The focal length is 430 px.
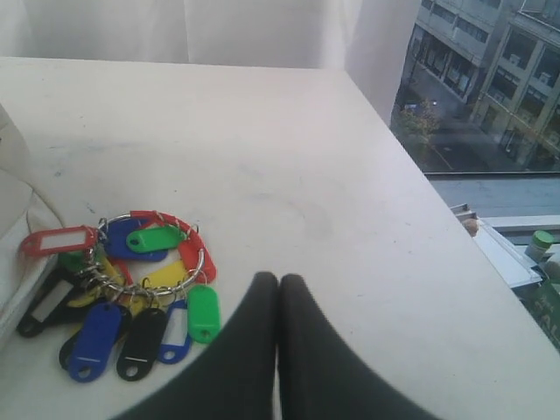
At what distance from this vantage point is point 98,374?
270 mm

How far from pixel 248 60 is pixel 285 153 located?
0.30m

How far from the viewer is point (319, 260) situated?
1.206 feet

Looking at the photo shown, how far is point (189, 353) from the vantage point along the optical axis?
28.9 centimetres

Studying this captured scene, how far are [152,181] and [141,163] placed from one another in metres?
0.04

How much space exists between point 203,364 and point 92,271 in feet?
0.90

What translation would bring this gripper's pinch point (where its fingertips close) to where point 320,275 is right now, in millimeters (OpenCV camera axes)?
(35, 37, 234)

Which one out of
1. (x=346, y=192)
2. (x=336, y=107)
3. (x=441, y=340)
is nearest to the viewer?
(x=441, y=340)

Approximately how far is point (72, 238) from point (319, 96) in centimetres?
44.1

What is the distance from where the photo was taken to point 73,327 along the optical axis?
0.30 m

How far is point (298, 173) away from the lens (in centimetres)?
47.6

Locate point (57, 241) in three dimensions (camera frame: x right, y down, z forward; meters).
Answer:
(-0.158, 0.036, 0.309)

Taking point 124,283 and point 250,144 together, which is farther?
point 250,144

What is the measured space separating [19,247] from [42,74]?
1.440 ft

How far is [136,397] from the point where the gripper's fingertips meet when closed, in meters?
0.19

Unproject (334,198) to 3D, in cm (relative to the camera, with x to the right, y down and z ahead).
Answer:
(5.7, 0.8, 44.3)

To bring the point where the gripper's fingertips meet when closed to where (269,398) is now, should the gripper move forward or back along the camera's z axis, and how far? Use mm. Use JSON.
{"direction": "back", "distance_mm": 55}

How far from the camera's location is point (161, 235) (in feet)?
1.19

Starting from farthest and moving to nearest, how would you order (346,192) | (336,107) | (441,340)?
(336,107), (346,192), (441,340)

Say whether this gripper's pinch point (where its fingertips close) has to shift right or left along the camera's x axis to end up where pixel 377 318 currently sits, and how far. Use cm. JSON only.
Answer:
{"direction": "right", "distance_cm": 7.4}

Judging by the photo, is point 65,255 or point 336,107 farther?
point 336,107

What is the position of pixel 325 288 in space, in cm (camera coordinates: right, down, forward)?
(3.7, 7.8, 34.3)

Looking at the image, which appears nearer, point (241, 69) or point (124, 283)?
point (124, 283)

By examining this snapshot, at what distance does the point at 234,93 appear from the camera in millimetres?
649

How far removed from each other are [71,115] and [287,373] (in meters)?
0.55

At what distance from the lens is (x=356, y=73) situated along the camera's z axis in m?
0.79

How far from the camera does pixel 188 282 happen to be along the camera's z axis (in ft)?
1.07
